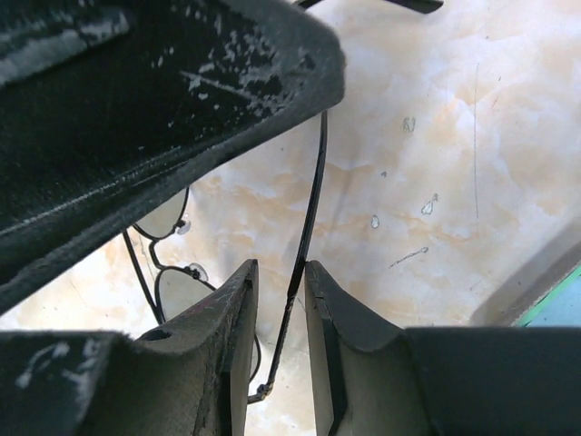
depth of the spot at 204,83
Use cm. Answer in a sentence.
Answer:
The camera sees the spot at 204,83 at a depth of 5.1 cm.
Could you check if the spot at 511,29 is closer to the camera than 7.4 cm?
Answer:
no
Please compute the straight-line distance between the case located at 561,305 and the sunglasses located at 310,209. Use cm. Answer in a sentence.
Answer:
The case located at 561,305 and the sunglasses located at 310,209 sit about 11.1 cm from each other.
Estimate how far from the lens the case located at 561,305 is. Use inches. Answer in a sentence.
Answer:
The camera is separated from the case located at 561,305 by 5.4 in.
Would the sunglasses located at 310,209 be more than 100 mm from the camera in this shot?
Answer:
yes
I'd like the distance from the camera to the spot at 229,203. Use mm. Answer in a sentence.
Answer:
The spot at 229,203 has a depth from the camera of 190 mm.
